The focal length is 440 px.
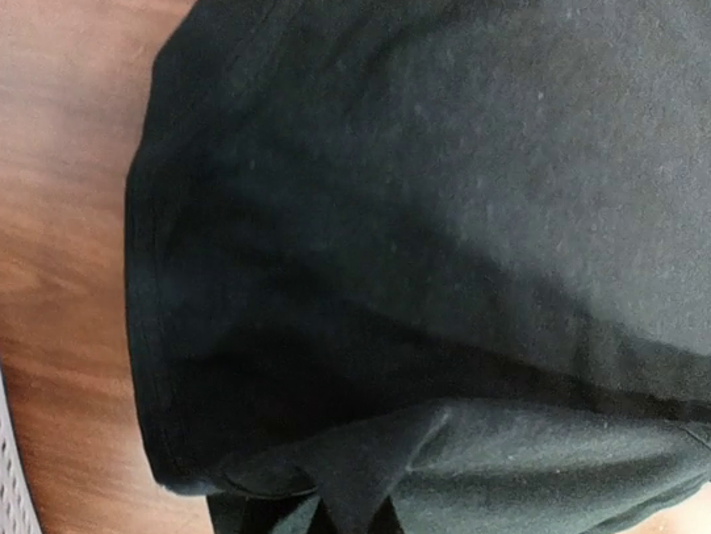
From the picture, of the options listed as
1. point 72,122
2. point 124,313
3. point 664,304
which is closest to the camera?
point 72,122

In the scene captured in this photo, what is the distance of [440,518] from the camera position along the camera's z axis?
0.157m

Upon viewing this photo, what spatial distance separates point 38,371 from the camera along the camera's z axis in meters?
0.135

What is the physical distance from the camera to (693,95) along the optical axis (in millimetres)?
138

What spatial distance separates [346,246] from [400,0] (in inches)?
3.02

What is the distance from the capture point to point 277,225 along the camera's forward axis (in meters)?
0.129

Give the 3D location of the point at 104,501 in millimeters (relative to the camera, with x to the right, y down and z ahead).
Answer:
(-113, 107, 159)

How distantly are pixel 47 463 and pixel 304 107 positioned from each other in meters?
0.181

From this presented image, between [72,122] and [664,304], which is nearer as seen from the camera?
[72,122]

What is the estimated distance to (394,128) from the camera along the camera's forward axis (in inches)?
4.96

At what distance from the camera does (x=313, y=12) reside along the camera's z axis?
11.2 centimetres

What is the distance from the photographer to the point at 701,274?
0.164 metres

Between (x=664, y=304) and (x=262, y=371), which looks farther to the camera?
(x=664, y=304)

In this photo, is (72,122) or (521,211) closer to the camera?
(72,122)

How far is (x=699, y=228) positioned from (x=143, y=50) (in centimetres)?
22.7

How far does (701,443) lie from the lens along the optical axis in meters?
0.189

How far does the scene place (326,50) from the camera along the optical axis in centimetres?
11.6

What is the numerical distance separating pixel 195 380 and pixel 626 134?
176mm

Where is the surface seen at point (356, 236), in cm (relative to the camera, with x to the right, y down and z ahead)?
(0.0, -0.9, 13.3)

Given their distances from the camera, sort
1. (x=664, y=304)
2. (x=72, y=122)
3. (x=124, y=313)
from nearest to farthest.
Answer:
(x=72, y=122) < (x=124, y=313) < (x=664, y=304)

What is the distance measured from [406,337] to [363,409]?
0.093ft

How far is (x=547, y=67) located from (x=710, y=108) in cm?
9.2

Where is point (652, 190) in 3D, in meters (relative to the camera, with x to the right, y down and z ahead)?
(0.118, -0.030, 0.147)
